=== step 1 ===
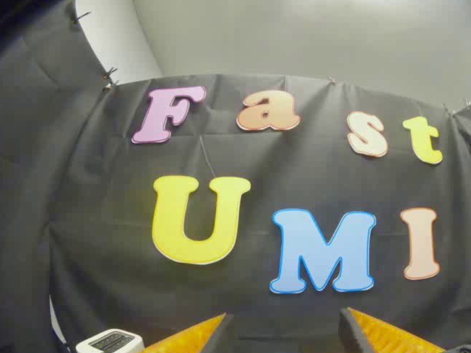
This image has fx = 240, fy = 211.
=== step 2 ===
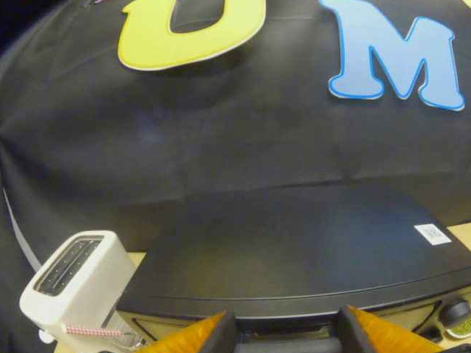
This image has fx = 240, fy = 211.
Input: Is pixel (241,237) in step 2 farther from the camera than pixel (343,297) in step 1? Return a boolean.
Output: false
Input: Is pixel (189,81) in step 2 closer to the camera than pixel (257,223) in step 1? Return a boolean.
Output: true
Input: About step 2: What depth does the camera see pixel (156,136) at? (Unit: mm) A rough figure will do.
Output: 425
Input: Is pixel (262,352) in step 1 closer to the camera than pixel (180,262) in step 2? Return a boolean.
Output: false
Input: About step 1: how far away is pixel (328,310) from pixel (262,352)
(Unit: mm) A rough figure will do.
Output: 280
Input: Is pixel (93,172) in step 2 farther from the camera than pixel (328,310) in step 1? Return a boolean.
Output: false
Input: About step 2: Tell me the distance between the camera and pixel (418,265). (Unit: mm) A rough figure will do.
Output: 130
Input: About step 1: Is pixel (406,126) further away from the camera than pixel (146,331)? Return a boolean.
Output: true
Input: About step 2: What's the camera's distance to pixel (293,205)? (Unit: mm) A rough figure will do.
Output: 277
